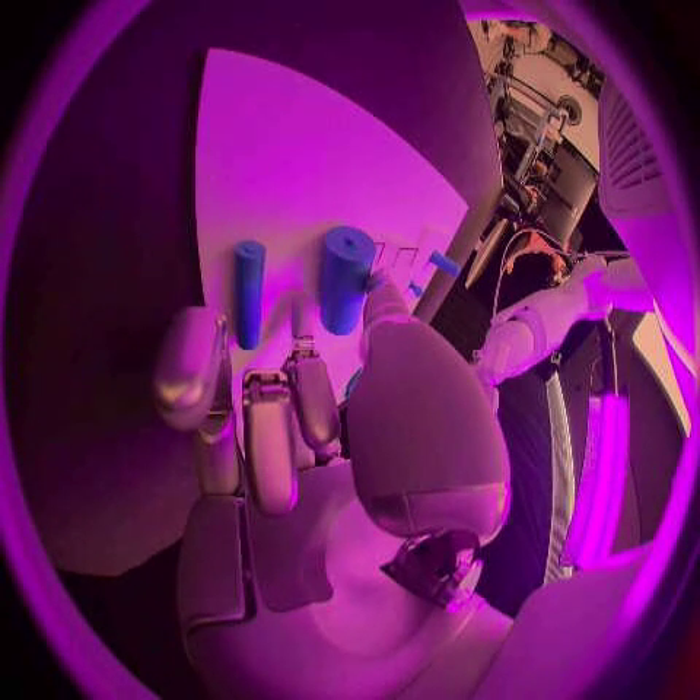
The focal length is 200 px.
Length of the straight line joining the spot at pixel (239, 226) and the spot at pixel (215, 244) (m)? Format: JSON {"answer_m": 0.014}
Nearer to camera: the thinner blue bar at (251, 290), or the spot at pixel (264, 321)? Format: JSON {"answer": "thinner blue bar at (251, 290)"}
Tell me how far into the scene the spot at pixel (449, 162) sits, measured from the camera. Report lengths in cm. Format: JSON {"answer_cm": 16.2}
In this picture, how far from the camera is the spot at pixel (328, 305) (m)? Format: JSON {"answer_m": 0.137}
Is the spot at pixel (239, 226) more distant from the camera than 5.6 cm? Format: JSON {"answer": true}
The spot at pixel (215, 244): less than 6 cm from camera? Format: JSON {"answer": false}
